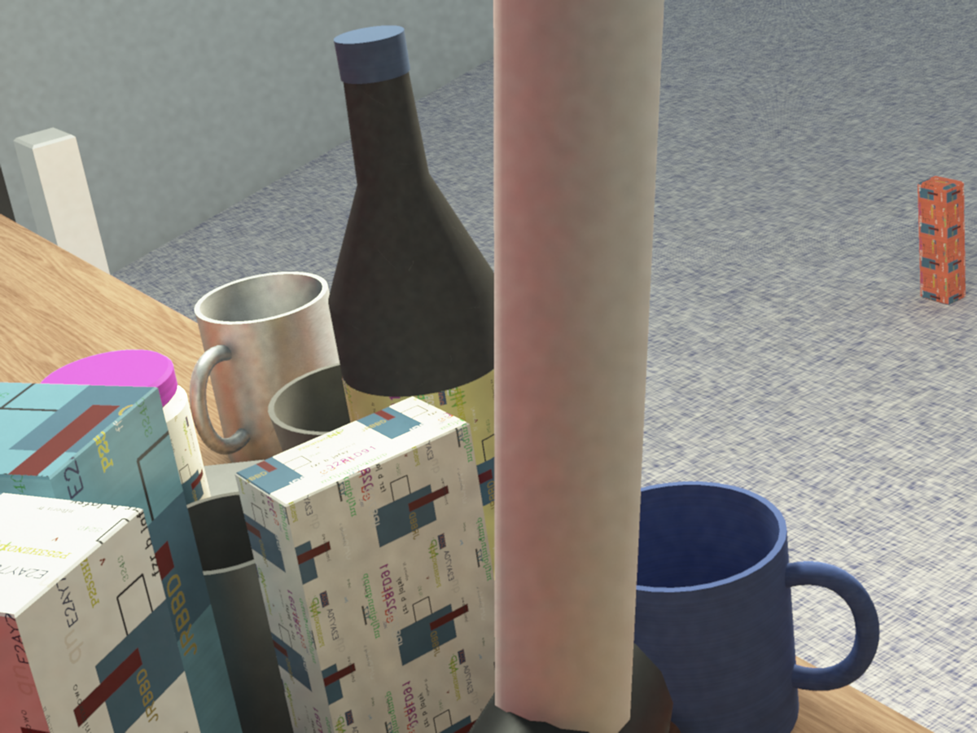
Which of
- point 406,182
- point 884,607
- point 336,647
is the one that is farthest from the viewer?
point 884,607

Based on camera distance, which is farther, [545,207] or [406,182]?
[406,182]

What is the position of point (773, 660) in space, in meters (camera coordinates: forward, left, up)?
(0.655, -0.119, -0.122)

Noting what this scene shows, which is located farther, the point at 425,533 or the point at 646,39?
the point at 425,533

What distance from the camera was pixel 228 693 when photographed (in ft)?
2.081

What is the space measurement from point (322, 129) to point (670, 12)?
70.39 inches

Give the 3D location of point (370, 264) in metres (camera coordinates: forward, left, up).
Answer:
(0.676, 0.051, 0.044)

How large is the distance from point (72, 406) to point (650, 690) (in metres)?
0.235

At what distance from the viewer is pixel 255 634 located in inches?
26.56

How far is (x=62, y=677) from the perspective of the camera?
451 millimetres

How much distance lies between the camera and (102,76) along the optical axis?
396.9 centimetres

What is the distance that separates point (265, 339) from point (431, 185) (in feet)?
0.940

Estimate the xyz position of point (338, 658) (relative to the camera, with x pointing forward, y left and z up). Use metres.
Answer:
(0.620, 0.059, -0.115)

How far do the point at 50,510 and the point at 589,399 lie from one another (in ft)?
0.594

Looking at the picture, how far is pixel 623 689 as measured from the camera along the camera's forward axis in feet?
1.545

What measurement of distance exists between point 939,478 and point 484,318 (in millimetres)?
2000

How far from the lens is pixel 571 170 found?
0.386m

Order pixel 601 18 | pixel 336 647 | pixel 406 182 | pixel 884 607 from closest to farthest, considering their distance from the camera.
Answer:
pixel 601 18 → pixel 336 647 → pixel 406 182 → pixel 884 607

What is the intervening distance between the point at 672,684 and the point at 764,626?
4.5cm

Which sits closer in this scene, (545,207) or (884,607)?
(545,207)

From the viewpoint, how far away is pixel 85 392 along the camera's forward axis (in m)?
0.585

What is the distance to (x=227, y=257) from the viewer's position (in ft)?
13.286

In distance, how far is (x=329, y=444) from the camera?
0.629 metres
